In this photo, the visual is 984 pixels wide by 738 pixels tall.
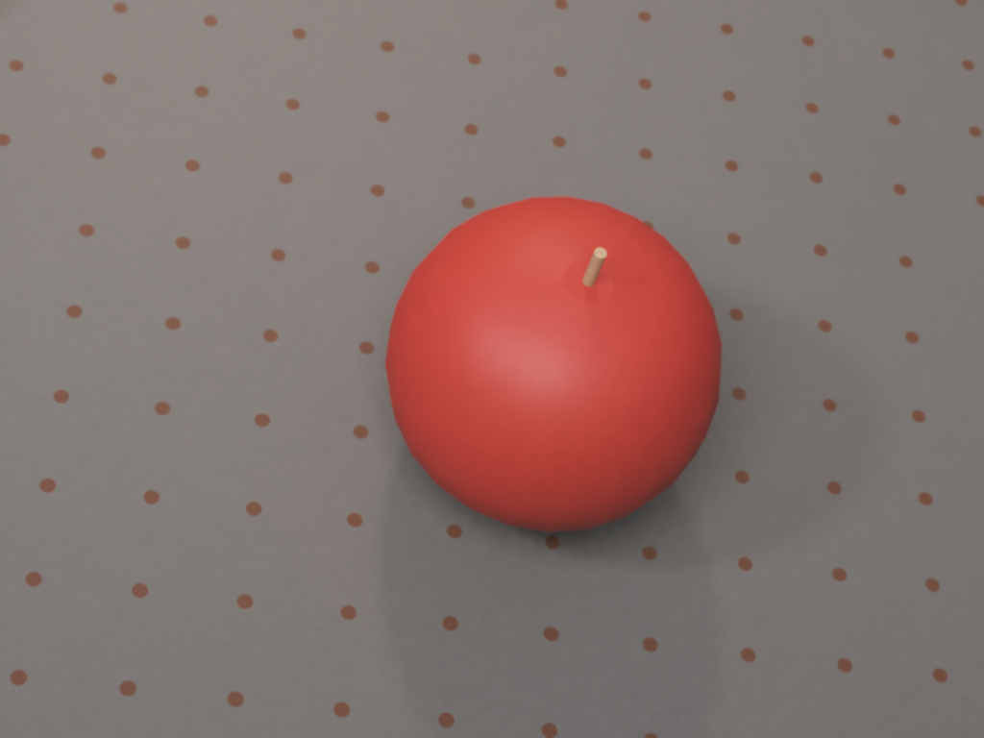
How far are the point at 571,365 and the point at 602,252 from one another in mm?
23

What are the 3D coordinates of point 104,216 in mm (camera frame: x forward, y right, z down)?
(489, -87, -34)

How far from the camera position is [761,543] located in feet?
1.570

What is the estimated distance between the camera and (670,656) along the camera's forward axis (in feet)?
1.510

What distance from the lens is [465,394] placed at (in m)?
0.424

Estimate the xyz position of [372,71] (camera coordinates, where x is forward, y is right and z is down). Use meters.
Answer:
(0.524, -0.029, -0.072)

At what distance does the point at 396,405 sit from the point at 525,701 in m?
0.067

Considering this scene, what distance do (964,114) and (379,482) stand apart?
0.190m

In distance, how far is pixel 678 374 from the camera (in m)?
0.429

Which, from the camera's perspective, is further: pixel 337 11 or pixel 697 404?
pixel 337 11

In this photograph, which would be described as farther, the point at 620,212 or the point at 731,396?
the point at 731,396

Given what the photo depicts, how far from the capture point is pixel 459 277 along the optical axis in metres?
0.431

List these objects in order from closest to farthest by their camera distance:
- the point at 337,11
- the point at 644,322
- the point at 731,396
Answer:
the point at 644,322 → the point at 731,396 → the point at 337,11

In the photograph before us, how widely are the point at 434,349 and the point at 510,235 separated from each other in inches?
1.08

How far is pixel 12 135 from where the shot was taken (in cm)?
49.5

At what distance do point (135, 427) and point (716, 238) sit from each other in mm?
147

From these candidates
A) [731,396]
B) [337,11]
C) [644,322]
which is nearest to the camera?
[644,322]

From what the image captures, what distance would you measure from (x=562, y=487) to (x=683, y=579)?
54 millimetres

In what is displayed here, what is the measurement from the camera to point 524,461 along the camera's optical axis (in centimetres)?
42.5

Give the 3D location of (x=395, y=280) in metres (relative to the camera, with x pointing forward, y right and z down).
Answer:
(0.495, -0.022, -0.020)

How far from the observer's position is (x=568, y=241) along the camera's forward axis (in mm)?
431

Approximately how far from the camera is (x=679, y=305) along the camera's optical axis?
0.433 m
